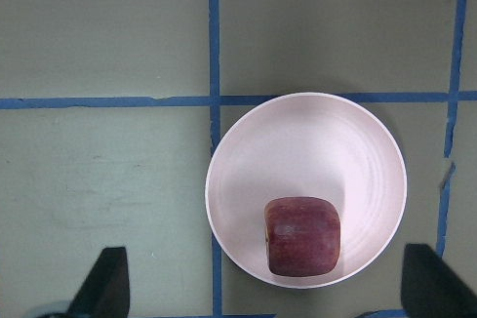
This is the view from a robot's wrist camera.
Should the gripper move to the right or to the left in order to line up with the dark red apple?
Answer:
right
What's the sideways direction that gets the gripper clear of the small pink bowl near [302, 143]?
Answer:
left
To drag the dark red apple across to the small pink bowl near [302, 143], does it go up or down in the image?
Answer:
up
